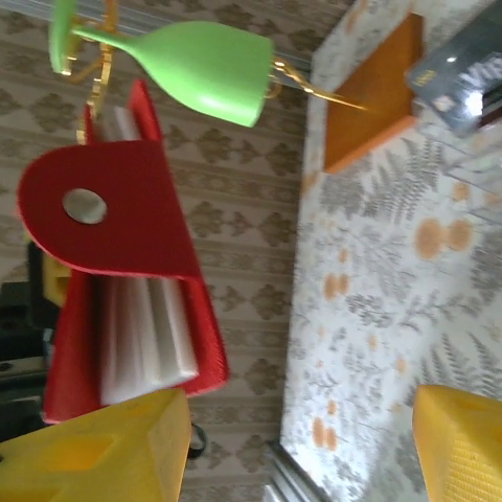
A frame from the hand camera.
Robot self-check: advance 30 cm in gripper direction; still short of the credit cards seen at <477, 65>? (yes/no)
no
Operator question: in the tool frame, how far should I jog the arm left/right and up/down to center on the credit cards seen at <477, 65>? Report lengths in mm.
The gripper should go 99 mm to the right and 70 mm up.
